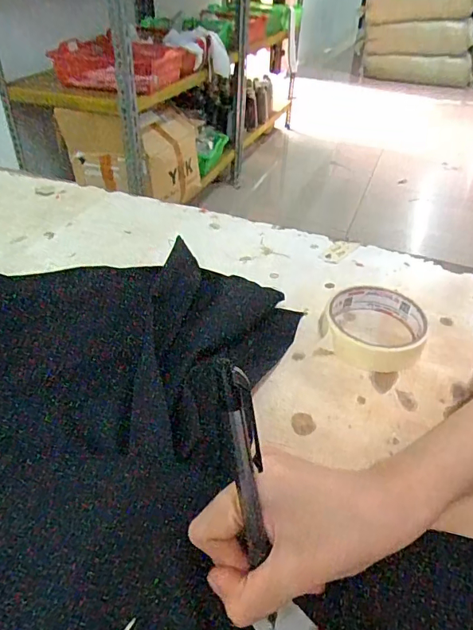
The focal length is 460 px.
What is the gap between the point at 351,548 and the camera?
22.7 centimetres

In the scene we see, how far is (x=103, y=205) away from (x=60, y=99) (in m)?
1.129

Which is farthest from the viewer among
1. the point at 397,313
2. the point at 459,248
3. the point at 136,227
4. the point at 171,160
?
the point at 459,248

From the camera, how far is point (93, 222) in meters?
0.549

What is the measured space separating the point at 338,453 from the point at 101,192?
0.464 m

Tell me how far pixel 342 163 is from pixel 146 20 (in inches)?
47.24

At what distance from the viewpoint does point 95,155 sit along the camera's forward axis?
154.5cm

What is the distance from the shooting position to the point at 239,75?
2001mm

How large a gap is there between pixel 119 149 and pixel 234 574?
1535mm

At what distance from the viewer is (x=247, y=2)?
194.4cm

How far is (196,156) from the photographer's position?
176.1cm

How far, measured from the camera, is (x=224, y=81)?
1948 mm

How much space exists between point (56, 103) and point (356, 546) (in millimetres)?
1621

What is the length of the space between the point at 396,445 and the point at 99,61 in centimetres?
153.9

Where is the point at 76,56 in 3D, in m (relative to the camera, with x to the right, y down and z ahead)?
(-0.503, -0.812, 1.451)

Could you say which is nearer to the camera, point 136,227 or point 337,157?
point 136,227

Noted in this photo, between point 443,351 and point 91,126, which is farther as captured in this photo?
point 91,126

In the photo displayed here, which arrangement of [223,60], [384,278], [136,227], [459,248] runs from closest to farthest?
1. [384,278]
2. [136,227]
3. [223,60]
4. [459,248]

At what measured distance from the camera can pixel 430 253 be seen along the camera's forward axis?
6.791ft

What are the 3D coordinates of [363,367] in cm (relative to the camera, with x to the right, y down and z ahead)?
(10.3, 4.3, 37.7)

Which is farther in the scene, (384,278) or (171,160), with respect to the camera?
(171,160)

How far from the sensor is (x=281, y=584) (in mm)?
215

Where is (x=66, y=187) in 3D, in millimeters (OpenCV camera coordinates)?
(-227, -171, 618)
